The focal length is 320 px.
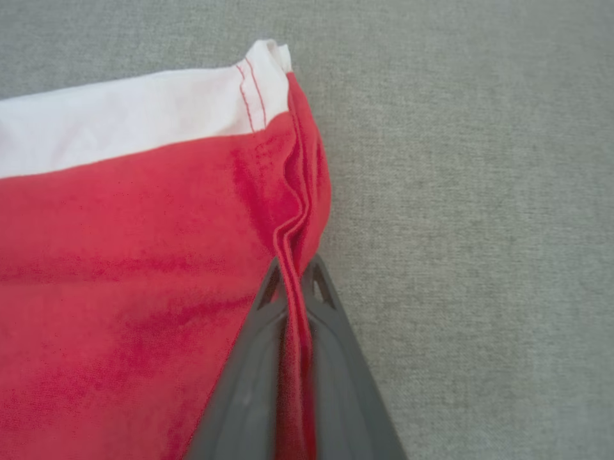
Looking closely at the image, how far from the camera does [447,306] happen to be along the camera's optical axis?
0.358 feet

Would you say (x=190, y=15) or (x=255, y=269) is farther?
(x=190, y=15)

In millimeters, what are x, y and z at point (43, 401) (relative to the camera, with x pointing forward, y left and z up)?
(98, 90, -58)

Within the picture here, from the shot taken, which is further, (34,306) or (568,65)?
(568,65)

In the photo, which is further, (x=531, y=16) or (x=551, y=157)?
(x=531, y=16)

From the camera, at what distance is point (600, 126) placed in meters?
0.131

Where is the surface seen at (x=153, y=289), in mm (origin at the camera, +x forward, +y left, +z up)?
(109, 54, -21)

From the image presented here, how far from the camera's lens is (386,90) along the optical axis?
13.1 cm

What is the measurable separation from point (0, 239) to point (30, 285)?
0.021m

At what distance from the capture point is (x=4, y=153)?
121 millimetres

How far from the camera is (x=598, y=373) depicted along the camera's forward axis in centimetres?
10.6

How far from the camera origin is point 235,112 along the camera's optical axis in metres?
0.127

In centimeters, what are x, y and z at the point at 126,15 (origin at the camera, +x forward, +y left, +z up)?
(13.9, 7.9, 9.4)

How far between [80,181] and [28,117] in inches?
1.41

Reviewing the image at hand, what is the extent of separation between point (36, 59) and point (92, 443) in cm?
15.3

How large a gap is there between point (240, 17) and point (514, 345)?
0.564ft

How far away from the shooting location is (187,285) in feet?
0.359

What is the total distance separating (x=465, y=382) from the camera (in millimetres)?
104

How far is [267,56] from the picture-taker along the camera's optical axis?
13.1 cm

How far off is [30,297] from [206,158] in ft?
0.267
